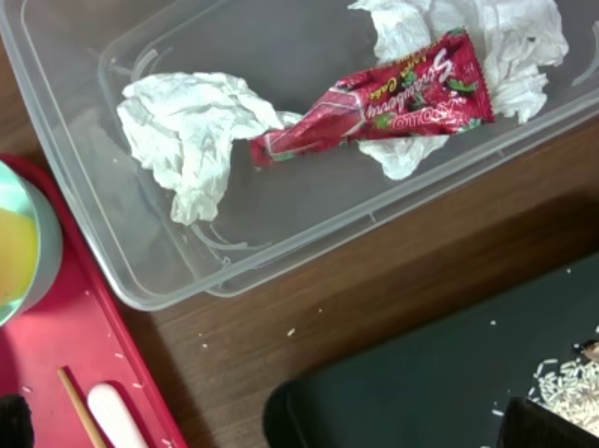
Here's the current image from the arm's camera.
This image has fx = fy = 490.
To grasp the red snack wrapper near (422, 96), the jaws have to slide right.
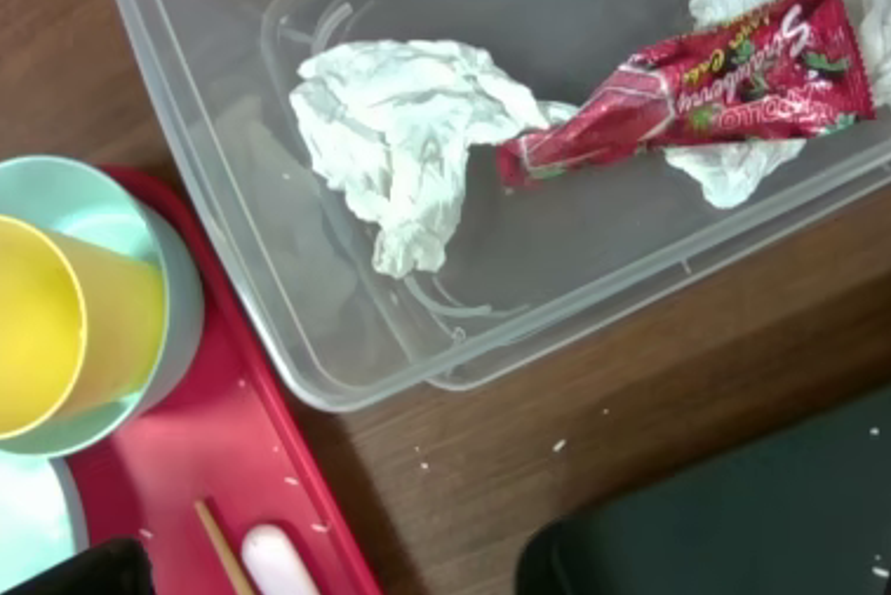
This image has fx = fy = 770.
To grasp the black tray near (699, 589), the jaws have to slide right.
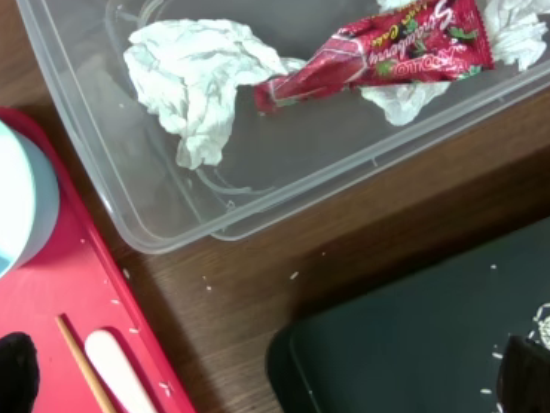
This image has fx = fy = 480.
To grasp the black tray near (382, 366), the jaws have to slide right.
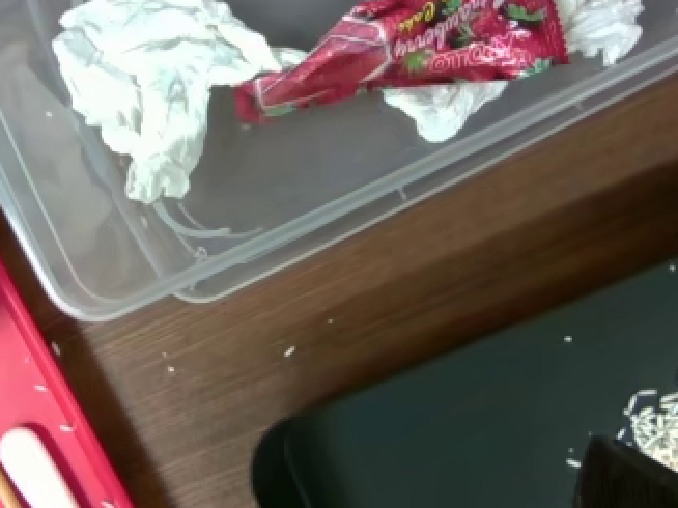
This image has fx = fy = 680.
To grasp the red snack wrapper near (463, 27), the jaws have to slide right.
